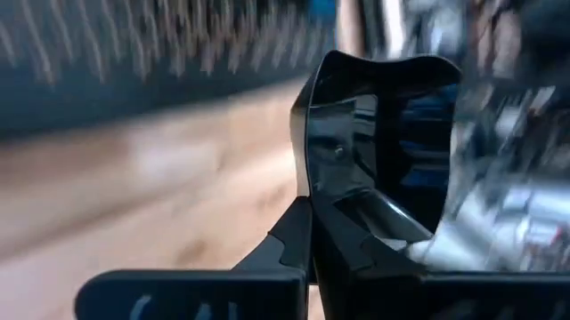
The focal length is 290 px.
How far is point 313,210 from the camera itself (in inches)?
3.60

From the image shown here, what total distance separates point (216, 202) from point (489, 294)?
0.864 feet

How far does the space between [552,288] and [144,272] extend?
5.0cm

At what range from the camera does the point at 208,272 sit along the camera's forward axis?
0.035 metres

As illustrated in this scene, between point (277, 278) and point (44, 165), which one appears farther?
point (44, 165)

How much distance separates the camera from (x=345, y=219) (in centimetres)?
8.5

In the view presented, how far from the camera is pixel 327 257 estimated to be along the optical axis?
0.078m

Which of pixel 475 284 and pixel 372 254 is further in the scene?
pixel 372 254

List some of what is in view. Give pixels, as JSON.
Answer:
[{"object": "glossy black plate", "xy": [378, 169]}]

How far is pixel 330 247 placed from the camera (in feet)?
0.243

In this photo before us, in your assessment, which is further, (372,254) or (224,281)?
(372,254)

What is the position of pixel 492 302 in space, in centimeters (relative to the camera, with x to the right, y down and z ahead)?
(2.6, 1.8, 3.6)

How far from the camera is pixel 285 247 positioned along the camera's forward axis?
0.217ft

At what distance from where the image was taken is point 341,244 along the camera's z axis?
0.069 meters

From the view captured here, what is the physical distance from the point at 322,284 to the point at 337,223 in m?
0.019

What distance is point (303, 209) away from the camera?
0.300 feet

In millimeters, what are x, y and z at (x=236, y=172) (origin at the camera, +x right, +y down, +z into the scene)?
(-52, 10, 295)

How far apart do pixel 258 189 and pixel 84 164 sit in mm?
163
